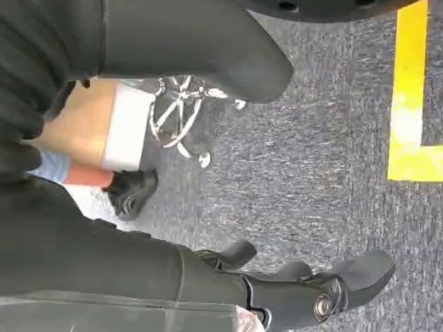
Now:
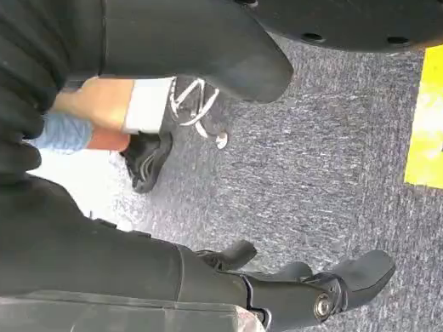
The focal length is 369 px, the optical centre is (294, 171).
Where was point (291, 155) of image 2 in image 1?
[275, 166]
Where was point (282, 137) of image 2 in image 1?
[265, 149]
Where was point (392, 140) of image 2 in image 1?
[372, 141]
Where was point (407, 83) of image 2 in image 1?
[381, 84]
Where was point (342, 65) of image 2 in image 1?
[317, 74]
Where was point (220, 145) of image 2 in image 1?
[203, 164]
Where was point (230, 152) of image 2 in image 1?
[213, 170]
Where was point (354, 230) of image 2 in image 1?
[344, 232]
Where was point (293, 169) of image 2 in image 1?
[278, 180]
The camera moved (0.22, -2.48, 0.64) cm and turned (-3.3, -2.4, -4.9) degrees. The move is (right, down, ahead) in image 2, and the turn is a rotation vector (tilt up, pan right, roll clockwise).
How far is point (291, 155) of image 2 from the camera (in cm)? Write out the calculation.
Match in image 1: (275, 166)
Lens distortion: small
With the camera's turn undone = (275, 166) rotated by (3.3, 2.4, 4.9) degrees = (292, 144)
Shift in y = 144 - 155 = -11 px
Pixels from centre = 144 - 171 = -27 px
Depth = (focal length * move down - pixels from centre * move ahead) / shift = (369 * (-2.48) - (-27) * 0.64) / (-11) = (-915.12 - (-17.28)) / (-11) = -897.84 / (-11) = 81.6 cm
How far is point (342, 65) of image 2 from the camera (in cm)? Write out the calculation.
Match in image 1: (317, 74)
Lens distortion: small
With the camera's turn undone = (317, 74) rotated by (3.3, 2.4, 4.9) degrees = (342, 54)
Shift in y = 54 - 65 = -11 px
Pixels from centre = 54 - 171 = -117 px
Depth = (focal length * move down - pixels from centre * move ahead) / shift = (369 * (-2.48) - (-117) * 0.64) / (-11) = (-915.12 - (-74.88)) / (-11) = -840.24 / (-11) = 76.4 cm
